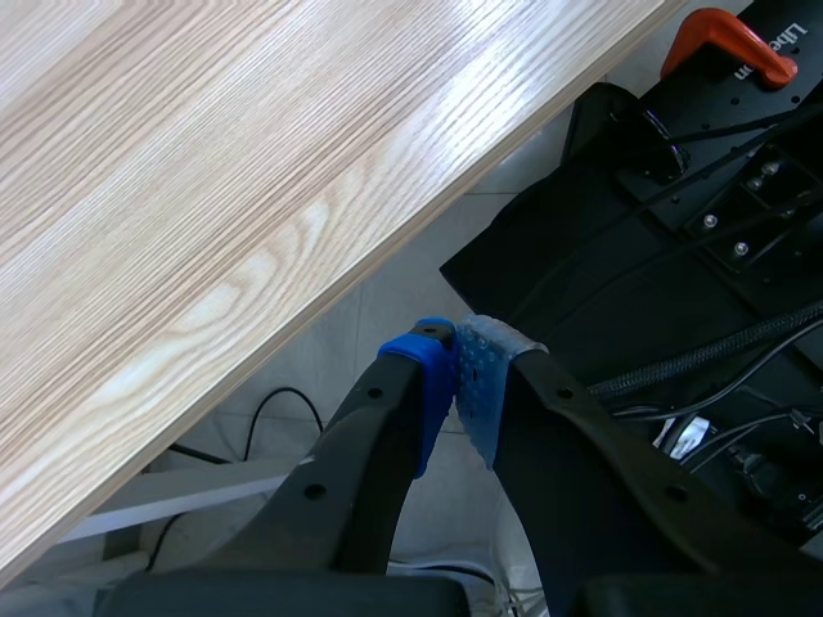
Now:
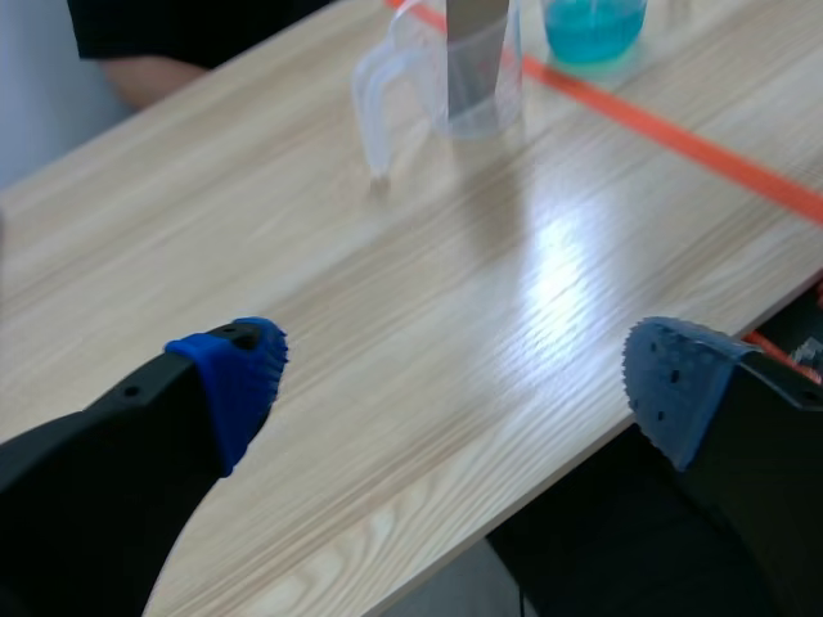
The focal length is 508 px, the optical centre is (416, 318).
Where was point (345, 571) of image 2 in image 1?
[280, 269]
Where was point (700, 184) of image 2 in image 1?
out of view
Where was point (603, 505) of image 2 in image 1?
[561, 225]
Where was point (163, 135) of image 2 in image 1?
out of view
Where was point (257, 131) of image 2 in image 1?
out of view
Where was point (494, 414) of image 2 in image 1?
[437, 77]
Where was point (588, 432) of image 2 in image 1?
[550, 82]
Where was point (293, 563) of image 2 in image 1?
[222, 271]
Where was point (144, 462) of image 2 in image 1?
on the gripper
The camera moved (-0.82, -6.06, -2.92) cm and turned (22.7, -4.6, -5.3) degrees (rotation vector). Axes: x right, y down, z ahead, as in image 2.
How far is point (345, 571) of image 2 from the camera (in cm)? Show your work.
Match in image 1: (280, 269)
Lens distortion: small
Corrected for the turn = (280, 269) rotated by (-22.7, 4.6, 5.3) degrees = (315, 463)
Disparity in y = 463 - 571 = -108 px
Pixels from centre = 463 - 318 = 145 px
Depth = (focal length · move down - pixels from centre · move ahead) / disparity = (508 · (-6.06) - 145 · (-2.92)) / (-108) = (-3078.48 - (-423.4)) / (-108) = -2655.08 / (-108) = 24.6 cm
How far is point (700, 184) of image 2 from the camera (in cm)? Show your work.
Match in image 1: out of view, so can't triangulate
Depth by eye ≈ 31.4 cm
